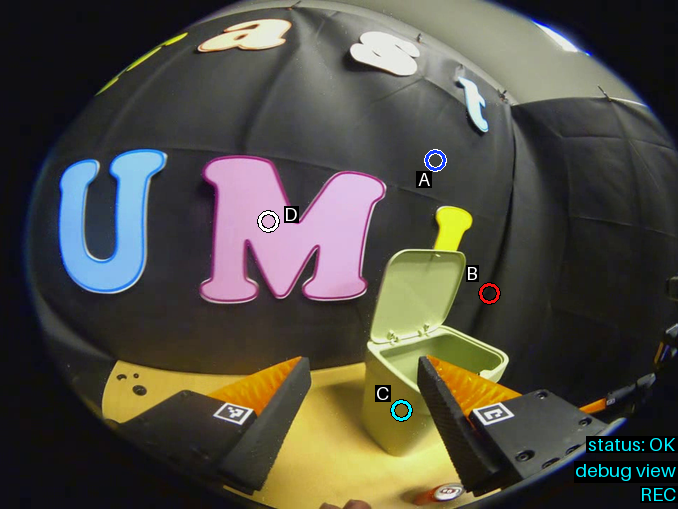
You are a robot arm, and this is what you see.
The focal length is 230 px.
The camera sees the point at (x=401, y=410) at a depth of 10 in.
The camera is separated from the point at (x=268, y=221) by 15 in.
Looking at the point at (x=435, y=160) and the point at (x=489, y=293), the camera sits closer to the point at (x=435, y=160).
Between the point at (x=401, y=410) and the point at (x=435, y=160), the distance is 24 in.
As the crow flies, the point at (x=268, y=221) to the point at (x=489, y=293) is 33 in.
